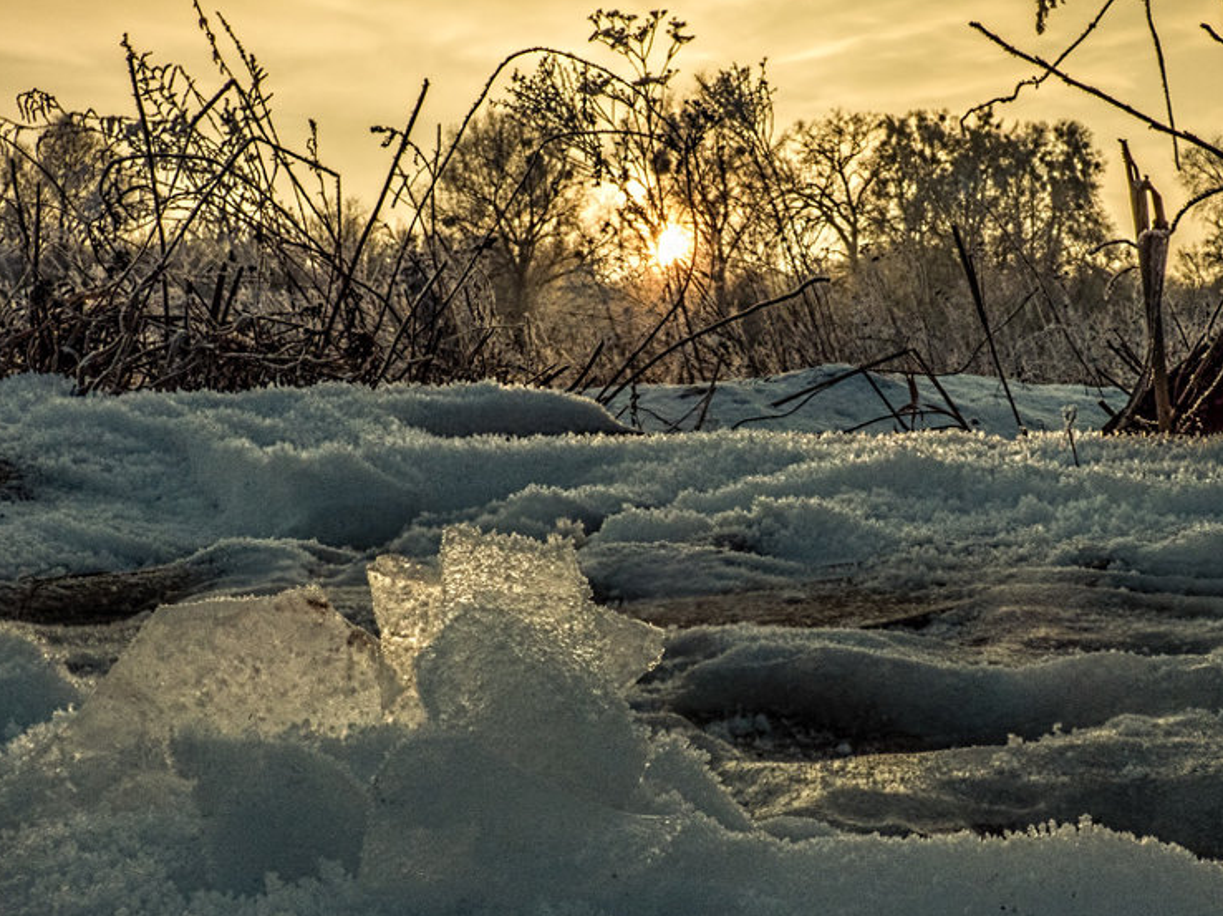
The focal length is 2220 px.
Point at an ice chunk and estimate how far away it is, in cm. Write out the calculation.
Pixel: (236, 674)
Edge pixels: (77, 716), (381, 656)
Apparent span = √((381 − 77)² + (716 − 656)²) = 310 px
True span ≈ 12.0 cm
Depth = focal length × true span / apparent span = 2220 × 12.0 / 310 = 85.9 cm
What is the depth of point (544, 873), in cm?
77.0
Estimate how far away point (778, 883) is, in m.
0.784
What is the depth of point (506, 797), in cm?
78.4
